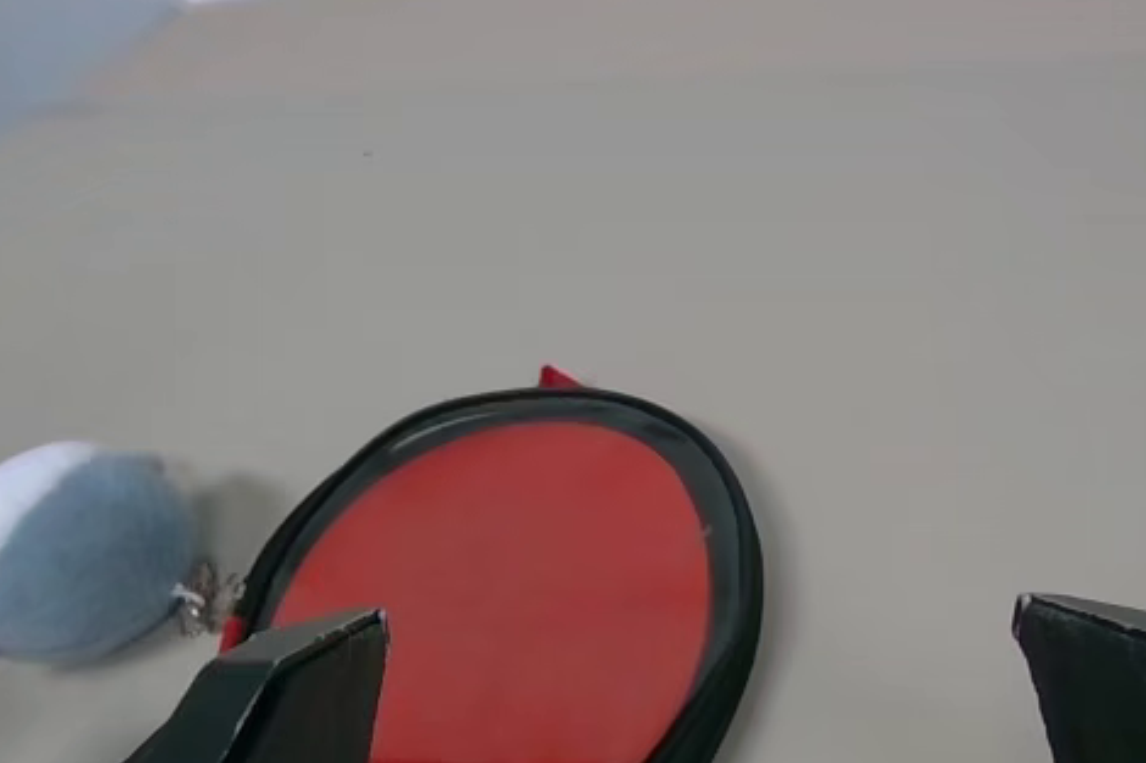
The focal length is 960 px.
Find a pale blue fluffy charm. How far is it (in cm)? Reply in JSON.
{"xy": [69, 547], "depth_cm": 30.6}
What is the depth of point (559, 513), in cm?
30.7
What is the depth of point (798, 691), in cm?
24.9
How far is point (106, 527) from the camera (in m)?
0.314
